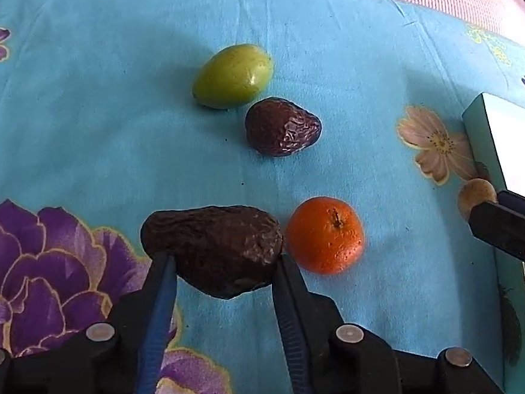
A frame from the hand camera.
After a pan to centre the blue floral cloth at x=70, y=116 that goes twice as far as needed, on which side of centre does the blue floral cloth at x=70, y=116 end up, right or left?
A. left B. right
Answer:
B
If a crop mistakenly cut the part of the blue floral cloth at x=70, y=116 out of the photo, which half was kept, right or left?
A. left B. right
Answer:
B
